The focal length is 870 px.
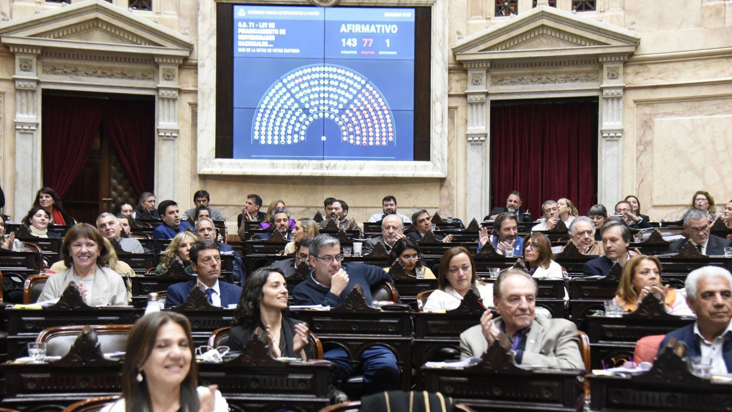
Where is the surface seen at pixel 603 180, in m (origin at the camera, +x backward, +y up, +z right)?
(-11.90, 0.35, 3.27)

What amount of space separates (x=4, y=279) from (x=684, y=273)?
203 inches

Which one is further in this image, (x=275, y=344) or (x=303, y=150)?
(x=303, y=150)

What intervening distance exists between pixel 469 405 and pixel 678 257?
3.67m

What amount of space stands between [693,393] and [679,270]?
11.8ft

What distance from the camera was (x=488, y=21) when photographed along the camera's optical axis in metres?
12.5

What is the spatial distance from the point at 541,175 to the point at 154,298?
30.5ft

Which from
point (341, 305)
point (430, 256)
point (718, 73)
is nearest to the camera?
point (341, 305)

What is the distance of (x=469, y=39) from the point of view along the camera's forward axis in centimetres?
1218

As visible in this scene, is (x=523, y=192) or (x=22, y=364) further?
(x=523, y=192)

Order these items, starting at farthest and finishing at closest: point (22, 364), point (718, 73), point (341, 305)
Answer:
point (718, 73) → point (341, 305) → point (22, 364)

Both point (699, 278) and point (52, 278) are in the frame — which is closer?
point (699, 278)

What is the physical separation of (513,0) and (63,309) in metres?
9.24

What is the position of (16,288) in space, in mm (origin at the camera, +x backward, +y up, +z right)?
(-6674, -631, -2681)

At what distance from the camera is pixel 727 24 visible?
11.2m

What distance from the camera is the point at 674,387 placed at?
3.09 metres

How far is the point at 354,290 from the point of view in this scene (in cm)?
470

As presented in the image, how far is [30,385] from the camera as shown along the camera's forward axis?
3579 millimetres

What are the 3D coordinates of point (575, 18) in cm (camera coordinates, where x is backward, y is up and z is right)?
(-1175, 254, 285)

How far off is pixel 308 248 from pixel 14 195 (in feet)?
23.5

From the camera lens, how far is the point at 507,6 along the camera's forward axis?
12.5 meters

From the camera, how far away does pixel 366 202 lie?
12462 millimetres

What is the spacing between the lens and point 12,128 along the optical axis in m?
11.8
